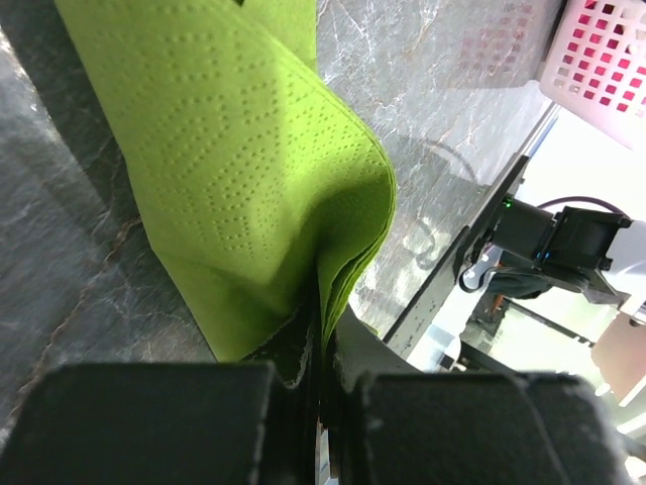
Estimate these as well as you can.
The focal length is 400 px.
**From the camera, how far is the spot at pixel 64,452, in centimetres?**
3.0

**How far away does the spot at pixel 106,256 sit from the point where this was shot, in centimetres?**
8.3

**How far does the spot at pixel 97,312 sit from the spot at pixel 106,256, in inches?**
0.6

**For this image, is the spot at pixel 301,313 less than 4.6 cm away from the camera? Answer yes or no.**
No.

